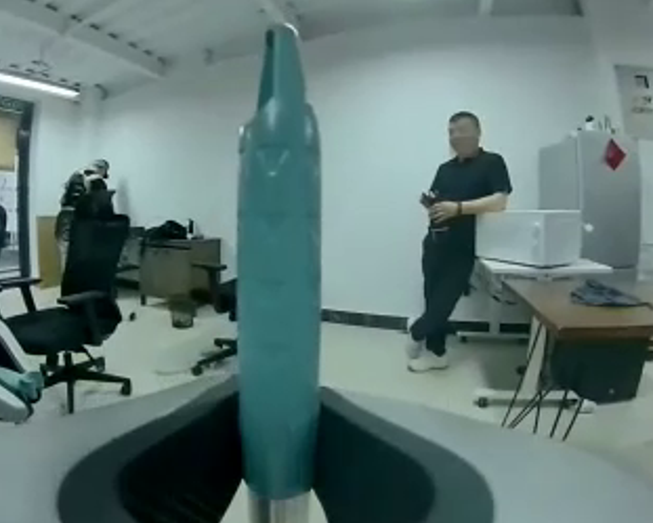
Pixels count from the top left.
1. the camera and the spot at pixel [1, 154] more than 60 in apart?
Yes
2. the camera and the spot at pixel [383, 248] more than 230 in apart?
No
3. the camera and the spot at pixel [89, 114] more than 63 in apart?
Yes
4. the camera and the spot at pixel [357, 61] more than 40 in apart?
Yes
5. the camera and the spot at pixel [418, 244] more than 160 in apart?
No
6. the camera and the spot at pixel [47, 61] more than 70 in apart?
Yes
